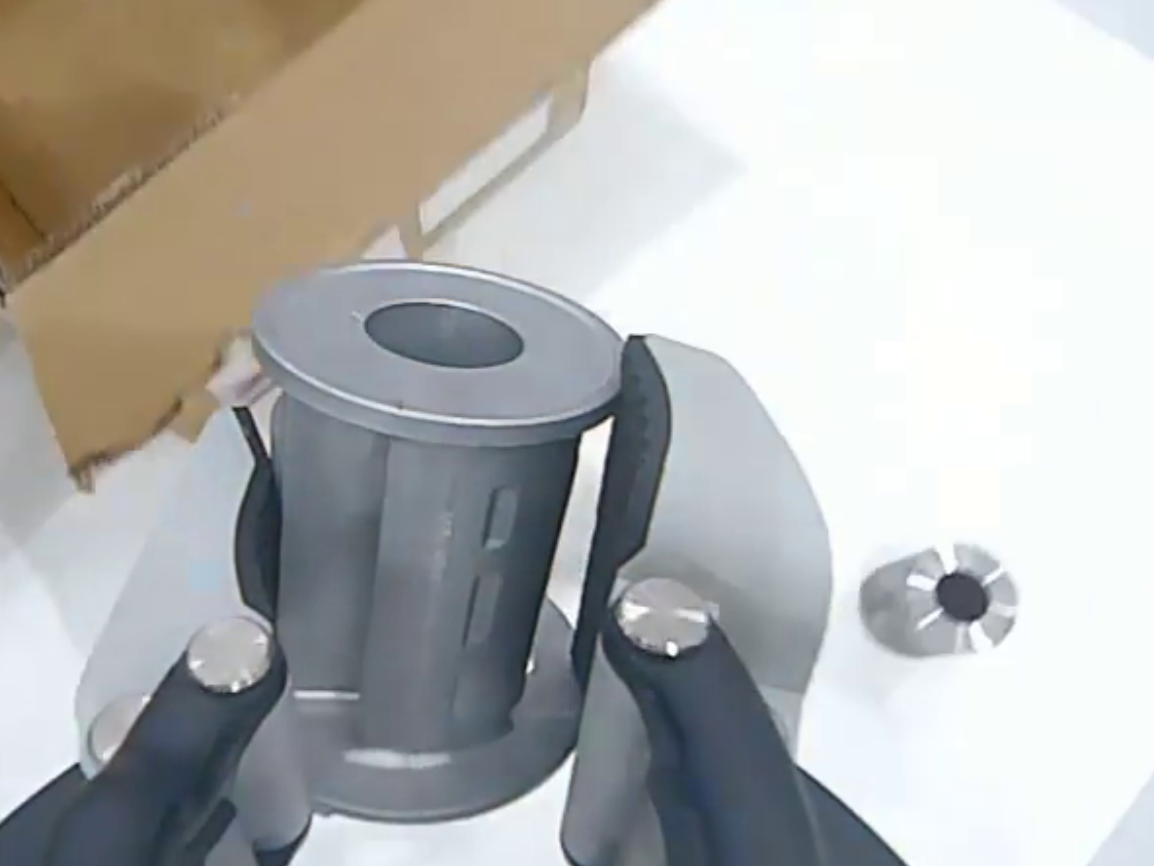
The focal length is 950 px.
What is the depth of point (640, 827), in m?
0.084
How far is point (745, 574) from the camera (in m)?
0.090
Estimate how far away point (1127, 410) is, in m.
0.383
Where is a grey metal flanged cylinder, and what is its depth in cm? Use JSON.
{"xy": [435, 412], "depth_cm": 9.9}
